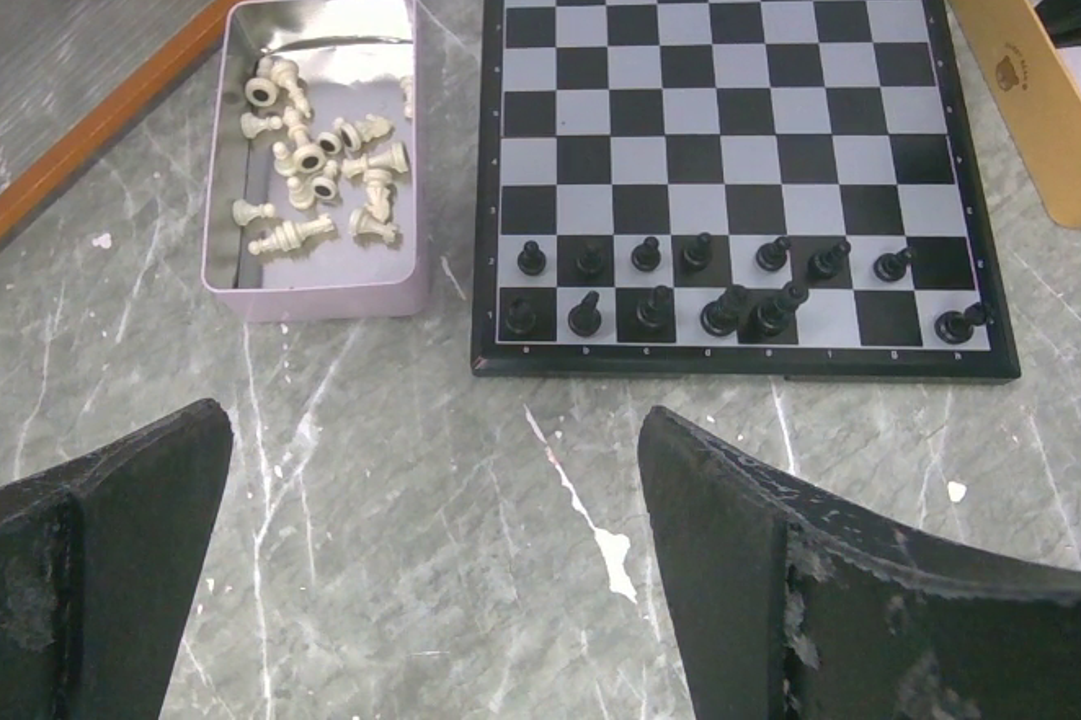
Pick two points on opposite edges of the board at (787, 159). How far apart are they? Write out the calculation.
Actual size ~ 27.8 cm
Edges: (479, 156), (974, 162)
Size in pixels = sqrt((974 - 479)**2 + (162 - 156)**2) = 495 px
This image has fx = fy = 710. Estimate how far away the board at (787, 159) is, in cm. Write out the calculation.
Distance = focal length * actual size / size in pixels = 710 * 27.8 / 495 = 39.9 cm
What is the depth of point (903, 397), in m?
0.37
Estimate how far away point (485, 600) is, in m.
0.36
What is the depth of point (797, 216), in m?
0.39
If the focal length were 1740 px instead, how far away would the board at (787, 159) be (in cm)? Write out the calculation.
Distance = focal length * actual size / size in pixels = 1740 * 27.8 / 495 = 97.7 cm
